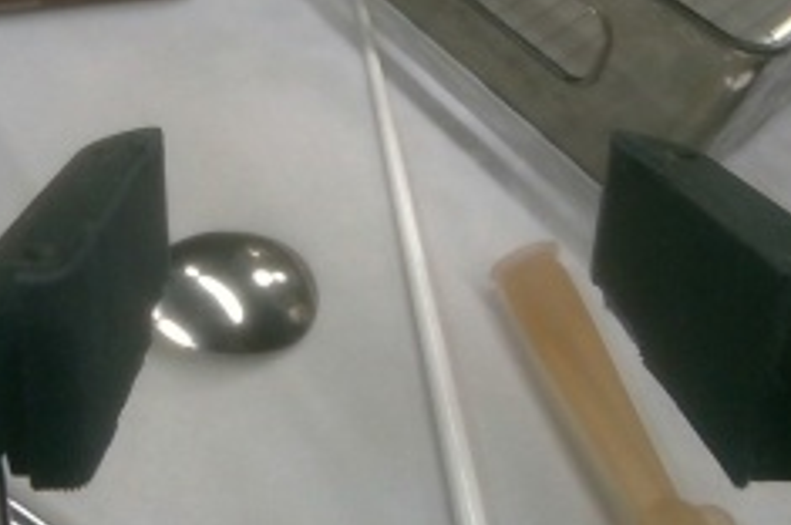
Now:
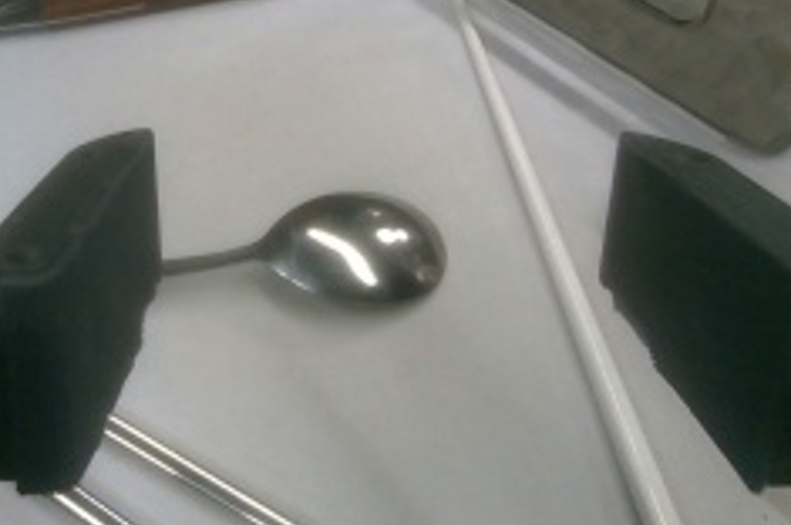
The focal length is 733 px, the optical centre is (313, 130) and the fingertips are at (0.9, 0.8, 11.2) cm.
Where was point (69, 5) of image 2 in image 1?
out of view
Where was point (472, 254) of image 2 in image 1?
[345, 299]
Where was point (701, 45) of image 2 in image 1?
[590, 101]
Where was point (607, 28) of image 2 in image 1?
[504, 70]
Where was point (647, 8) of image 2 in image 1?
[542, 59]
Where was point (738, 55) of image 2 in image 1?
[624, 113]
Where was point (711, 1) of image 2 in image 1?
[600, 64]
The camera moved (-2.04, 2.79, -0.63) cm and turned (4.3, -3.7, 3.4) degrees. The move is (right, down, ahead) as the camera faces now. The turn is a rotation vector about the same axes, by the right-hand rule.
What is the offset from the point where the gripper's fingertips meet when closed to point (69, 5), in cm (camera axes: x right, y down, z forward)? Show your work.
Match in image 1: out of view, so can't triangulate
Depth by eye ≈ 29.2 cm
Right of the camera = (x − centre x) × depth ÷ focal length = (69 − 313) × 29.2 ÷ 733 = -9.7 cm
Down from the camera = (y − centre y) × depth ÷ focal length = (5 − 130) × 29.2 ÷ 733 = -5.0 cm
Offset = (right, down, depth) − fingertips = (-9.7, -5.0, 29.2) − (0.9, 0.8, 11.2) = (-10.6, -5.8, 18.0) cm
Is that point where the fingertips would close? no
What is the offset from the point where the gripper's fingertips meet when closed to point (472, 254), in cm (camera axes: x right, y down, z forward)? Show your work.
Match in image 1: (345, 299)
Lens distortion: small
Without the rotation = (345, 299) rotated by (-4.3, 3.7, -3.4) degrees = (406, 355)
Parallax in y = 355 − 254 = 101 px
Pixels from centre = 355 − 130 = 225 px
Depth = (focal length × move down − pixels from centre × move ahead) ÷ parallax = (733 × 2.79 − 225 × (-0.63)) ÷ 101 = (2045.07 − (-141.75)) ÷ 101 = 2186.82 ÷ 101 = 21.7 cm
Right of the camera = (x − centre x) × depth ÷ focal length = (472 − 313) × 21.7 ÷ 733 = 4.7 cm
Down from the camera = (y − centre y) × depth ÷ focal length = (254 − 130) × 21.7 ÷ 733 = 3.7 cm
Offset = (right, down, depth) − fingertips = (4.7, 3.7, 21.7) − (0.9, 0.8, 11.2) = (3.8, 2.9, 10.5) cm
Is that point where the fingertips would close? no
